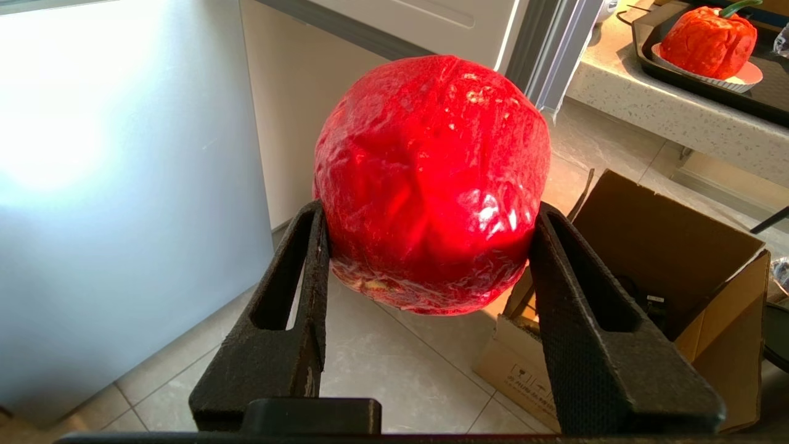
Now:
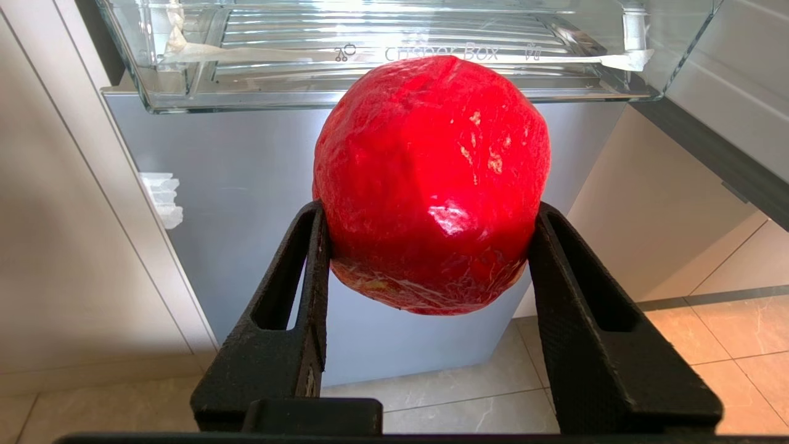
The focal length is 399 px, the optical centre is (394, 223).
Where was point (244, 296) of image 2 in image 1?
[122, 294]
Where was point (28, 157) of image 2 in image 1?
out of view
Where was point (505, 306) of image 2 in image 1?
hidden
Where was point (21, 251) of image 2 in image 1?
out of view
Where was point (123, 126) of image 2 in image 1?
out of view
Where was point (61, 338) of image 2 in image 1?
out of view
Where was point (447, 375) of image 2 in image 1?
[362, 345]
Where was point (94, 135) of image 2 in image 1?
out of view
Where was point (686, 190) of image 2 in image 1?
hidden
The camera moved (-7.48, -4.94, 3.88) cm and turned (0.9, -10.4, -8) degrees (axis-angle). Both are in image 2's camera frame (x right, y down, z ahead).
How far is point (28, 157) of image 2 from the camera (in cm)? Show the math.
Match in image 1: out of view, so can't triangulate
Depth ≈ 50.3 cm
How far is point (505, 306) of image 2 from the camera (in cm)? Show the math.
Match in image 1: hidden, so can't triangulate
Depth ≈ 80.3 cm
